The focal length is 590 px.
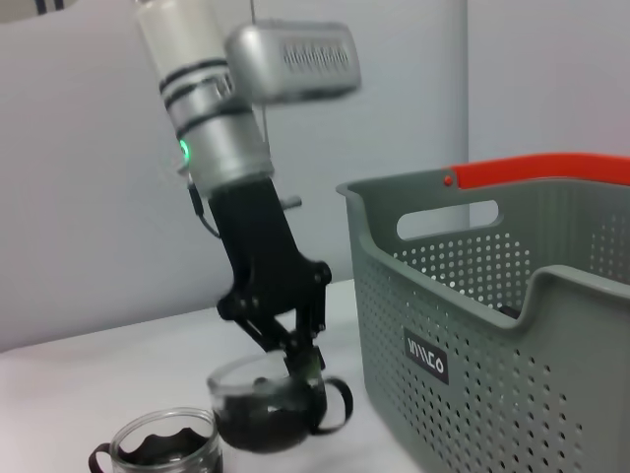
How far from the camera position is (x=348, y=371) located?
23.99 inches

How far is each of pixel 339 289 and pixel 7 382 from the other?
1.395 feet

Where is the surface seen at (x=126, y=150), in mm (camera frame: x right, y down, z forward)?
(-250, -113, 770)

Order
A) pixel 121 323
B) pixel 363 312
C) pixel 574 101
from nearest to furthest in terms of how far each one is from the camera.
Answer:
pixel 363 312
pixel 574 101
pixel 121 323

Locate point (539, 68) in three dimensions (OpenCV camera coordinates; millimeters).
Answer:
(262, -204, 722)

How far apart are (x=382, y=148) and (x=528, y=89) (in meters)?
0.23

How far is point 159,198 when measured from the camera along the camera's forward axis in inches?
31.49

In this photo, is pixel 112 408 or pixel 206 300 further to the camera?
pixel 206 300

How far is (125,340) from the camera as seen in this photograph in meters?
0.74

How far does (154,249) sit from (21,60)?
0.912 ft

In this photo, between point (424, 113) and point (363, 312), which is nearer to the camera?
point (363, 312)

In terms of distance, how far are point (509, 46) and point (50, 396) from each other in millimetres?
674

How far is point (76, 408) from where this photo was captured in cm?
58.5

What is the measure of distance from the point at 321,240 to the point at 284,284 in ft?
1.62

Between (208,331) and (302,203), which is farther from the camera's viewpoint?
(302,203)

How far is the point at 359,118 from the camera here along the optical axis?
0.87m

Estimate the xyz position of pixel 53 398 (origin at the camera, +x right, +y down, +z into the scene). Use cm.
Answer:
(-27.1, 16.2, 61.0)

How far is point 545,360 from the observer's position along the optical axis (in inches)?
11.01

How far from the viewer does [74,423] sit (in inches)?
22.00

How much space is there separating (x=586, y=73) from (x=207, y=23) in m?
0.44

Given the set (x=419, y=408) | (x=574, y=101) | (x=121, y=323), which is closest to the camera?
(x=419, y=408)

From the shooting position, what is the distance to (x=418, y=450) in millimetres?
430

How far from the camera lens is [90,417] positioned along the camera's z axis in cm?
56.8
